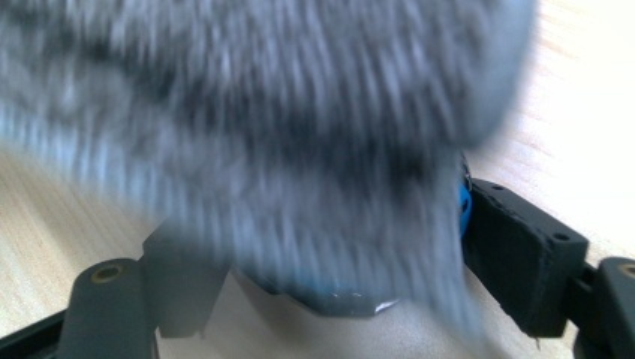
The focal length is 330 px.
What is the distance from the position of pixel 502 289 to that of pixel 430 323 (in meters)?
0.019

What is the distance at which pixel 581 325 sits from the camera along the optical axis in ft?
0.206

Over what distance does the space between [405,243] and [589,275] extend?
1.47 inches

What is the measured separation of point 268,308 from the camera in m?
0.095

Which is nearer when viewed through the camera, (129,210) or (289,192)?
(289,192)

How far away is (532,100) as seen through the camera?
13.4cm

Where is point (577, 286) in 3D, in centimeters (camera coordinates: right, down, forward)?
(5.2, 2.1, 6.4)

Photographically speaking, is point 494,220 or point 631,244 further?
point 631,244

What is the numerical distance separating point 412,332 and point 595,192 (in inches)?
3.34

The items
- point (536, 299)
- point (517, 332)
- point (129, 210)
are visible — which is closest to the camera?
point (536, 299)

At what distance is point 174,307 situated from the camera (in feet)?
0.220

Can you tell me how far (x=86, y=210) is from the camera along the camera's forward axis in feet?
0.368

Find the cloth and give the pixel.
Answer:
(262, 112)

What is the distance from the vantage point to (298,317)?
0.297 ft

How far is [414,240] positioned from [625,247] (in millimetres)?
80

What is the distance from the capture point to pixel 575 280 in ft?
0.213

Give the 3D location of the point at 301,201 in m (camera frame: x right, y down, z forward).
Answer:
(-0.004, 0.005, 0.079)

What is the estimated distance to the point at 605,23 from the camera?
0.518ft
